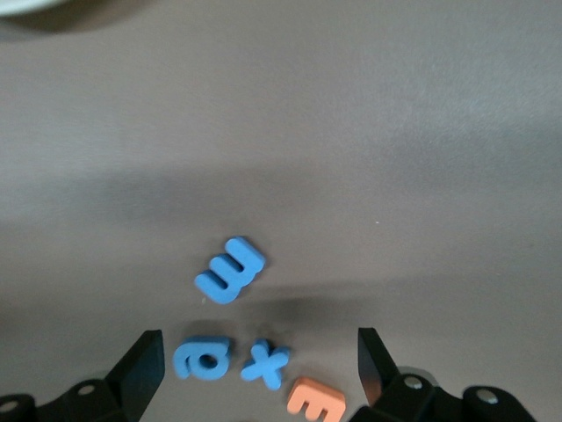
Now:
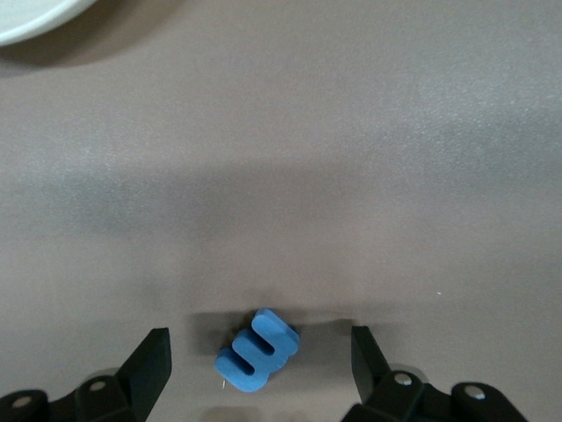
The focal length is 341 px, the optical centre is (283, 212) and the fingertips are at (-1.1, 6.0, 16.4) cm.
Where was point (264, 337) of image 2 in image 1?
[236, 258]
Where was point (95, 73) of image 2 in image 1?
[99, 39]
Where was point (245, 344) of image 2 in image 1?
[221, 263]
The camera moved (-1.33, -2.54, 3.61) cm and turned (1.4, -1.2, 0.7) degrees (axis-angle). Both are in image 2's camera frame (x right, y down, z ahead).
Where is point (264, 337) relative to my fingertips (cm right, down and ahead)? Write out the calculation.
Same point in image 1: (236, 258)
Lens distortion: small
Without the rotation = (236, 258) rotated by (-1.4, 1.2, -0.7) degrees = (244, 267)
Disparity in y = 267 - 337 = -70 px
Pixels from centre = 267 - 212 = 55 px
Depth = (focal length * move down - pixels from centre * move ahead) / disparity = (341 * (-2.54) - 55 * 3.61) / (-70) = (-866.14 - 198.55) / (-70) = -1064.69 / (-70) = 15.2 cm
Right of the camera = (x - centre x) * depth / focal length = (264 - 283) * 15.2 / 341 = -0.8 cm
Down from the camera = (y - centre y) * depth / focal length = (337 - 212) * 15.2 / 341 = 5.6 cm
From the fingertips = (right, down, depth) - fingertips = (-0.8, 5.6, 15.2) - (-1.1, 6.0, 16.4) = (0.3, -0.4, -1.2) cm
Between the fingers? yes
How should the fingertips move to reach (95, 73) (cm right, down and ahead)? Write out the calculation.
Same point in image 1: (99, 39)
Lens distortion: small
Without the rotation = (99, 39) rotated by (-1.4, 1.2, -0.7) degrees = (108, 53)
Disparity in y = 53 - 73 = -20 px
Pixels from centre = 53 - 212 = -159 px
Depth = (focal length * move down - pixels from centre * move ahead) / disparity = (341 * (-2.54) - (-159) * 3.61) / (-20) = (-866.14 - (-573.99)) / (-20) = -292.15 / (-20) = 14.6 cm
Right of the camera = (x - centre x) * depth / focal length = (95 - 283) * 14.6 / 341 = -8.0 cm
Down from the camera = (y - centre y) * depth / focal length = (73 - 212) * 14.6 / 341 = -6.0 cm
From the fingertips = (right, down, depth) - fingertips = (-8.0, -6.0, 14.6) - (-1.1, 6.0, 16.4) = (-6.9, -12.0, -1.8) cm
Between the fingers? no
